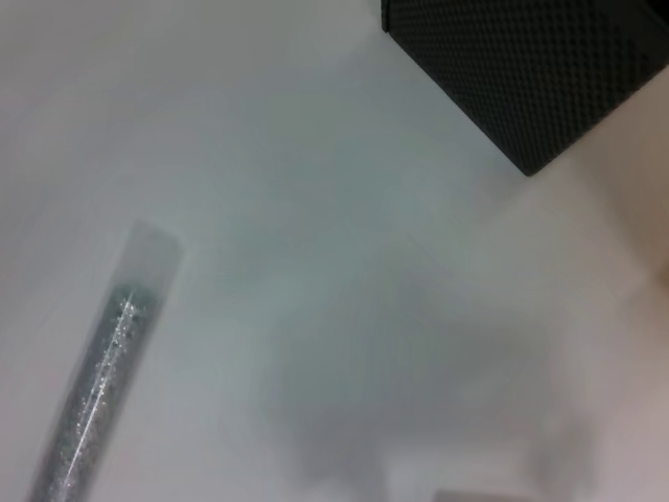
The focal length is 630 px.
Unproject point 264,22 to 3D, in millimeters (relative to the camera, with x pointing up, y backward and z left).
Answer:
(78, -216, 26)

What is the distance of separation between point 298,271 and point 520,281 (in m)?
0.072

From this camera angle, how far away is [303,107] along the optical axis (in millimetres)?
213

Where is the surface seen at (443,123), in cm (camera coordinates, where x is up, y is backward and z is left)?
(4.3, -21.0, -3.4)

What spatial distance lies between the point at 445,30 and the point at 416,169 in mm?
50

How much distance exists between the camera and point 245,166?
0.213 m

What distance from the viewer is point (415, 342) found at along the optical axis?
0.204 meters

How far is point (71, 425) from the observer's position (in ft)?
0.673

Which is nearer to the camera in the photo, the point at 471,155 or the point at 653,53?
the point at 653,53

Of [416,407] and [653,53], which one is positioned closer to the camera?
[653,53]

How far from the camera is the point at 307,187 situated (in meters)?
0.211

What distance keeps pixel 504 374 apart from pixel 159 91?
0.485 ft

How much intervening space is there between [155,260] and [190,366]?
37 millimetres

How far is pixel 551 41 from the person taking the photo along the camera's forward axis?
13.3 cm

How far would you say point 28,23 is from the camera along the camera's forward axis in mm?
221

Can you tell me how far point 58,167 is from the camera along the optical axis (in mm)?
216

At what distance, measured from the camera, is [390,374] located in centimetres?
20.4

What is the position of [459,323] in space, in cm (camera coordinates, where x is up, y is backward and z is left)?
(-2.3, -20.4, -3.8)

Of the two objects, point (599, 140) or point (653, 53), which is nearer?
point (653, 53)

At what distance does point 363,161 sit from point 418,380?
0.074 metres
